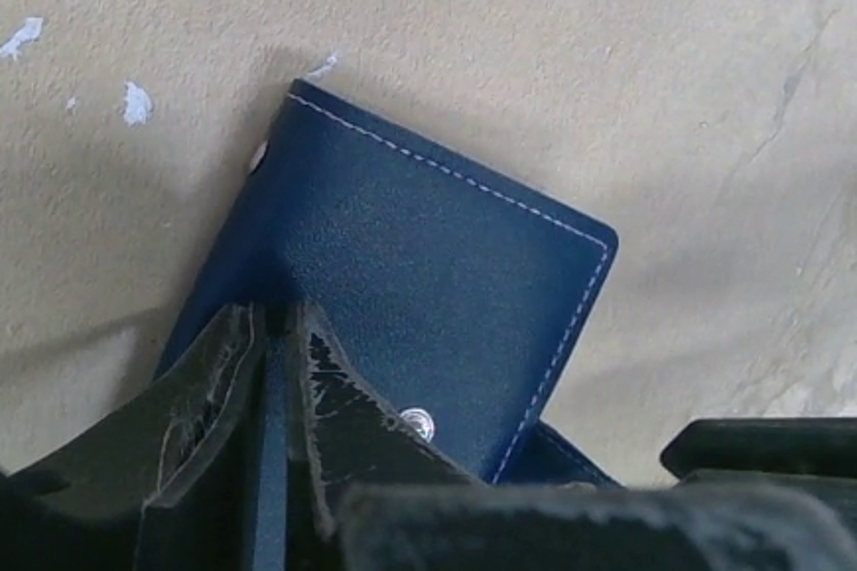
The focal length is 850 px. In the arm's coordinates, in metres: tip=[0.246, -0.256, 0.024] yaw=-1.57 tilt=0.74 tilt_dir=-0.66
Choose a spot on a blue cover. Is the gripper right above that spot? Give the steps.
Blue cover: pixel (436, 241)
Going straight down, the gripper lands at: (232, 288)
Error right in the picture ≈ 0.033 m
Error up in the picture ≈ 0.011 m
Picture right, in the arm's axes = (cos(yaw), sin(yaw)) = (cos(-1.57), sin(-1.57)) = (0.001, -1.000)
Picture up, in the arm's axes = (-sin(yaw), cos(yaw)) = (1.000, 0.001)
Move = error right × picture right + error up × picture up = 0.033 × (0.001, -1.000) + 0.011 × (1.000, 0.001) = (0.011, -0.033) m
Target = tip + move = (0.246, -0.256) + (0.011, -0.033) = (0.257, -0.289) m
Length of the move = √(0.011² + (-0.033)²) = 0.035 m
Lined up (within 0.02 m)? 0.035 ≥ 0.02, so no
